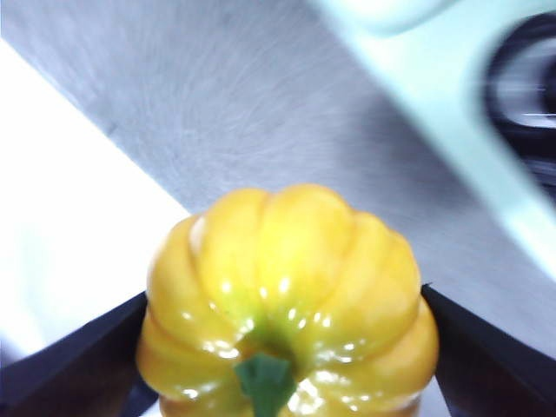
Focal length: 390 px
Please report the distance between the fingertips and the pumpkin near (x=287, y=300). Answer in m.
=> Around 0.04 m, I'd say.
